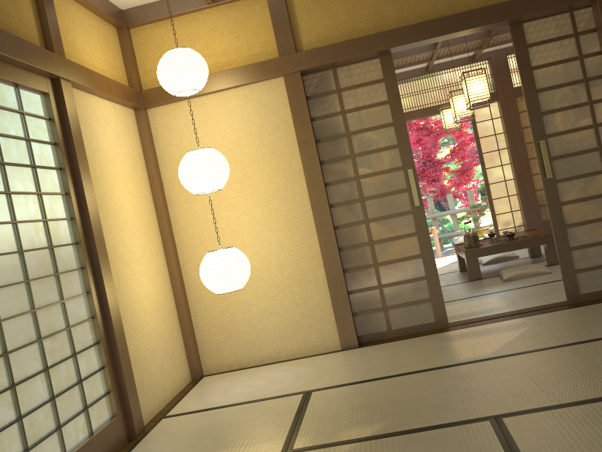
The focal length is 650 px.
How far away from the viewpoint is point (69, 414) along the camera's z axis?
133 inches

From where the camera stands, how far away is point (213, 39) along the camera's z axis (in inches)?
205

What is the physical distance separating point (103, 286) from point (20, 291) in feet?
2.57

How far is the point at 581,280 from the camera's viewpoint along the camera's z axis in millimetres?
5073

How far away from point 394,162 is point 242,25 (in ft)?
5.37

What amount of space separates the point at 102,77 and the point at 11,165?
1.41 m

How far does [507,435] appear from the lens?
2.78 m

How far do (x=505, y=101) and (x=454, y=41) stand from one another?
188cm

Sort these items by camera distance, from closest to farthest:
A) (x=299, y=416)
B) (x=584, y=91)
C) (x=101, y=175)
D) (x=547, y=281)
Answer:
(x=299, y=416), (x=101, y=175), (x=584, y=91), (x=547, y=281)

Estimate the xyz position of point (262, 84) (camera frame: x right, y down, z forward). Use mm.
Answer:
(-307, -1133, 5178)

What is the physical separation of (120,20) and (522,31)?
10.4 feet

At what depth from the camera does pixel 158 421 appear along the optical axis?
4189mm

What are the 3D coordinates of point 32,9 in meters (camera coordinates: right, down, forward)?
(-1.60, -1.28, 3.84)

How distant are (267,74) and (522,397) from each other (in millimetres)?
3100

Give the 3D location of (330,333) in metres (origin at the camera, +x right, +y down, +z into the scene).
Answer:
(0.24, 0.86, 5.19)

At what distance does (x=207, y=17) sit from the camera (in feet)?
17.1

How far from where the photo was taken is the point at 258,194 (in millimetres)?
5220

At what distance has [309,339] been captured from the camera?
5.22 metres

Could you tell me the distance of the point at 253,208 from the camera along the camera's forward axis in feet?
17.2

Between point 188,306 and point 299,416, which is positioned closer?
point 299,416

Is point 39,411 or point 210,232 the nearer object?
point 39,411

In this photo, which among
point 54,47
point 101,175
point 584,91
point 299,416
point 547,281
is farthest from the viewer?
point 547,281

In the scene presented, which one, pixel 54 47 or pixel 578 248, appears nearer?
pixel 54 47
